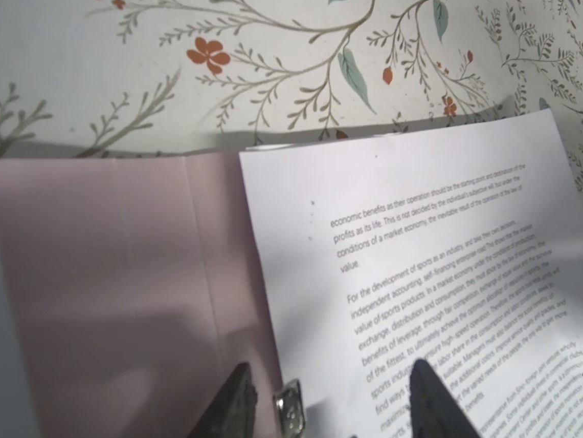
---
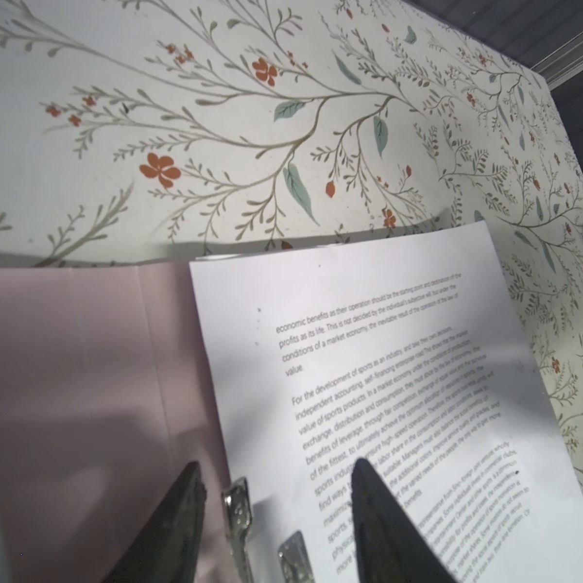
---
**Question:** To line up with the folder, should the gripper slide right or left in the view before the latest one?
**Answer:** left

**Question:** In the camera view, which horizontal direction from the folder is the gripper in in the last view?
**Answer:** right

